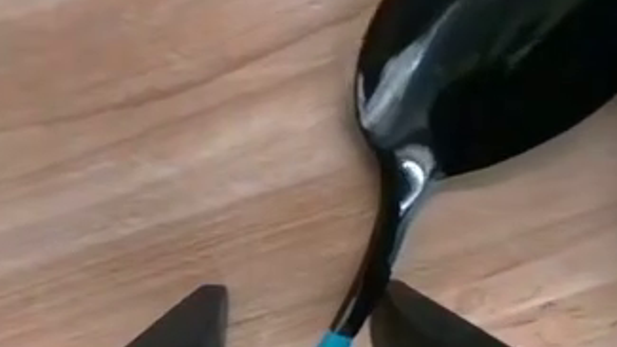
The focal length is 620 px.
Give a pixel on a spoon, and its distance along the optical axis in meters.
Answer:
[509,29], 0.087 meters

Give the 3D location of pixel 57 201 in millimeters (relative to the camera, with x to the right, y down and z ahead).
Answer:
(-34, 4, 81)

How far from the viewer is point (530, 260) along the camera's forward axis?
0.372 feet

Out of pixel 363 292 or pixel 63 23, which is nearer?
pixel 63 23

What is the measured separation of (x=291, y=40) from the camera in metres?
0.081

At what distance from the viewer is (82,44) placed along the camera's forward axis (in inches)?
2.89

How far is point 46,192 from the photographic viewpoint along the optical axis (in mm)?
80

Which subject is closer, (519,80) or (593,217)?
(519,80)

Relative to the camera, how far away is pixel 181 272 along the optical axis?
9.1 centimetres

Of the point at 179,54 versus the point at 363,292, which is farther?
the point at 363,292

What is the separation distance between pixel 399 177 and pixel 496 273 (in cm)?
3.1

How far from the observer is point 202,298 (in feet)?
0.301

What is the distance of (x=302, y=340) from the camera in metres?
0.104

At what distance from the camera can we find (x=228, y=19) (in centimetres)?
7.8

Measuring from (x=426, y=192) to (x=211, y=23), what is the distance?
0.137 feet

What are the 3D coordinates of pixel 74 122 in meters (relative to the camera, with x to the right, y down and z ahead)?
(-0.030, -0.007, 0.077)

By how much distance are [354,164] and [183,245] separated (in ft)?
0.092

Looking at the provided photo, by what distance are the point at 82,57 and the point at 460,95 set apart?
2.04 inches
